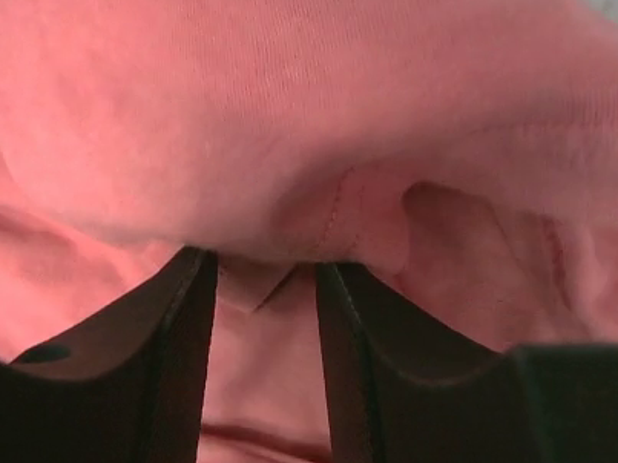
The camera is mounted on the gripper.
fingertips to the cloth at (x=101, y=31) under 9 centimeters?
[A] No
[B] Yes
B
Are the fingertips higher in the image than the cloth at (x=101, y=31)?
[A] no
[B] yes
A
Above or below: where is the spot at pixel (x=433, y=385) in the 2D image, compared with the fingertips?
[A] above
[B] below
B
